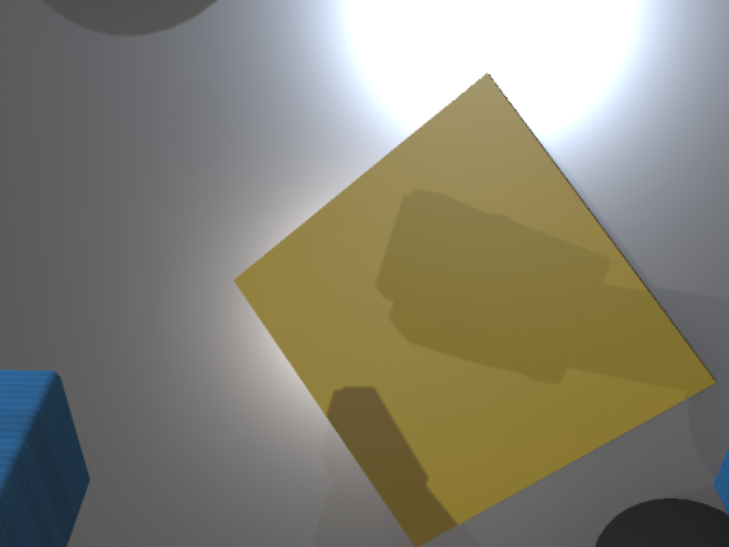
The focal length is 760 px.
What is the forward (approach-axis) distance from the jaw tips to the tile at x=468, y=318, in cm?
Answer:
Roughly 6 centimeters ahead of the tips.
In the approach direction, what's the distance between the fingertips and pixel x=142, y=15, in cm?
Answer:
Around 13 centimeters to go.
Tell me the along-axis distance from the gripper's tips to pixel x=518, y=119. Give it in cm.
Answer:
About 8 centimeters.
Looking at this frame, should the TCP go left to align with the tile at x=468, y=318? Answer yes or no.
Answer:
No.
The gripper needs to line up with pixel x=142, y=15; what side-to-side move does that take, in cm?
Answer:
Estimate: 7 centimeters left.
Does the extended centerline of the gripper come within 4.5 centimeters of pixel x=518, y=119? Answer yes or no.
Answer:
Yes.
